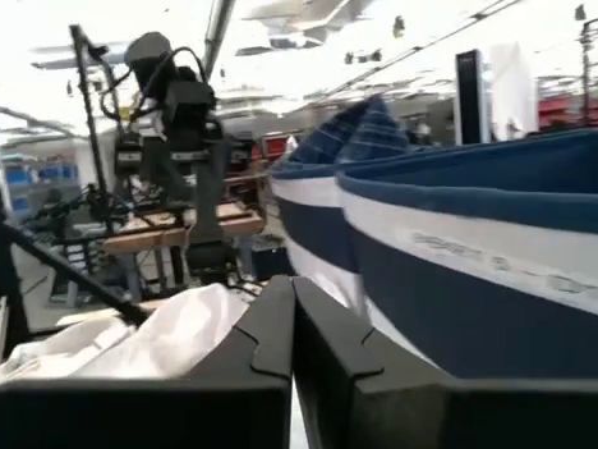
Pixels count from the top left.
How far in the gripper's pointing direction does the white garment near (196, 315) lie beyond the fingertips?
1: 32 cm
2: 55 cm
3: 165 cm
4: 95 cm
1: 32 cm
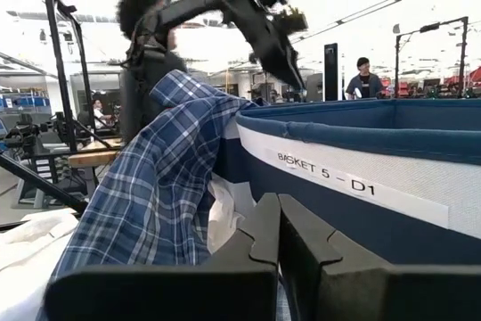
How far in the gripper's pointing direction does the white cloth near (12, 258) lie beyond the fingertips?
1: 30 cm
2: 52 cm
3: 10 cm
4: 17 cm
4: 17 cm
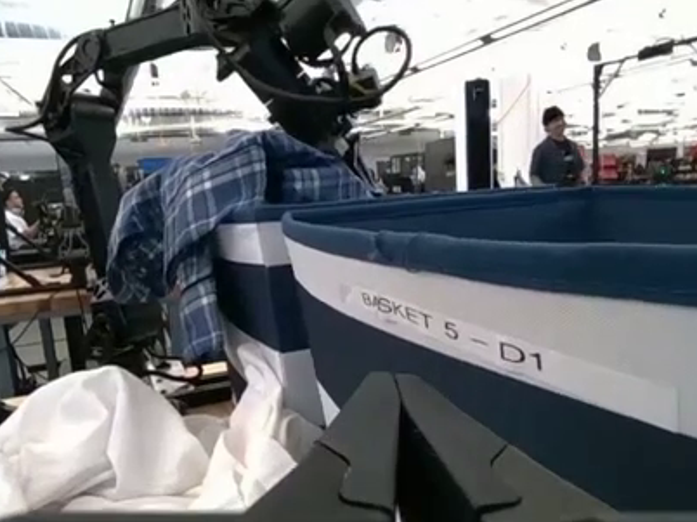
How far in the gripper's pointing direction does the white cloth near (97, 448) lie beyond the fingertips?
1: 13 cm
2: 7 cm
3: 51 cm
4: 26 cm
4: 26 cm
